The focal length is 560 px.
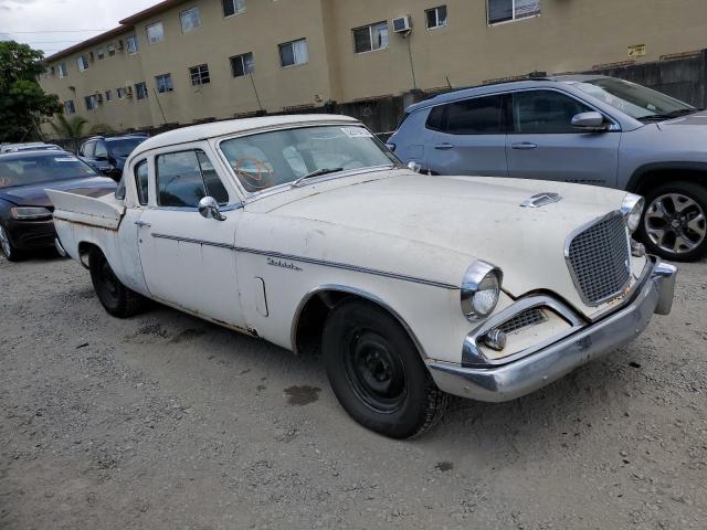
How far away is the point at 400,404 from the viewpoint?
9.57 ft

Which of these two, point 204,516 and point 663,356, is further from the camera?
point 663,356

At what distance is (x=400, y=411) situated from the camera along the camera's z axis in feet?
9.49

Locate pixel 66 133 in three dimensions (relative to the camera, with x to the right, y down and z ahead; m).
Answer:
(-17.44, -8.03, 34.00)

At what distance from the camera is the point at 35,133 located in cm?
3158

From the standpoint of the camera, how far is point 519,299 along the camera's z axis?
8.54 feet

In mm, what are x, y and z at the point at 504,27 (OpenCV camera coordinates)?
(4087, -6453, 15148)

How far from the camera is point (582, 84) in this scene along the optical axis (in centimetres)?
582

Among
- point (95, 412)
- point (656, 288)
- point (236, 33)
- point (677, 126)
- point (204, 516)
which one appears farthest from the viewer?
point (236, 33)

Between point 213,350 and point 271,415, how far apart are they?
123cm

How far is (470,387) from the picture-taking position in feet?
7.98

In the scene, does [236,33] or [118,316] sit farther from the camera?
[236,33]

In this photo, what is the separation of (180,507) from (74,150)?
27486mm

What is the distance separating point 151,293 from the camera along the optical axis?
4.57 metres

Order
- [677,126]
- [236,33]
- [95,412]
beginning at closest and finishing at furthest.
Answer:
[95,412], [677,126], [236,33]

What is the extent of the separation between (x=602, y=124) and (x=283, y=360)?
12.5ft

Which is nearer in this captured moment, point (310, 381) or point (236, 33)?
point (310, 381)

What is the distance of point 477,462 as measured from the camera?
2.79 m

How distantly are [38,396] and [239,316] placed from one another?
1658 millimetres

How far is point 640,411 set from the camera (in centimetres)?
301

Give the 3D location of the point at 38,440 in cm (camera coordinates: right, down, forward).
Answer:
(-193, 107, 343)

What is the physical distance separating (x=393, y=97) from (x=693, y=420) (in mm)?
12133

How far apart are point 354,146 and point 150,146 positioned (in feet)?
5.36
